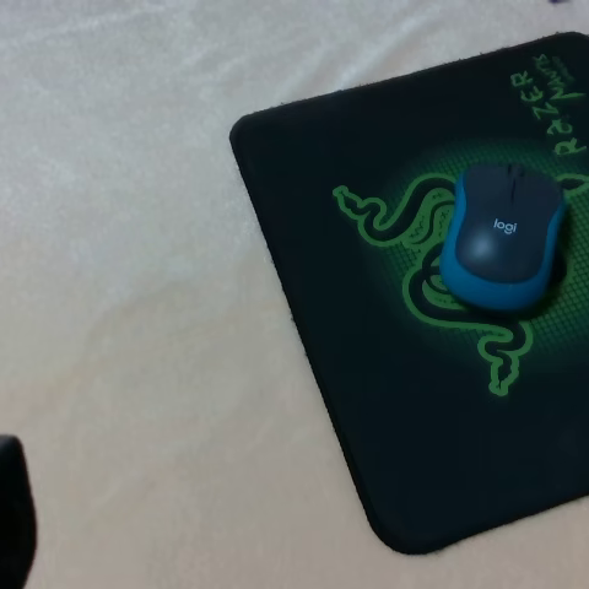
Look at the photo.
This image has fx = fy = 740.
Q: Does the mouse at (500, 244) appear on the left or right relative to the tool tip?
A: Right, judging by the image.
Q: Is the gripper going to be short of the mouse at (500, 244) even after moving 20 cm in the direction it points? Write 1 for yes and 0 for no.
A: 1
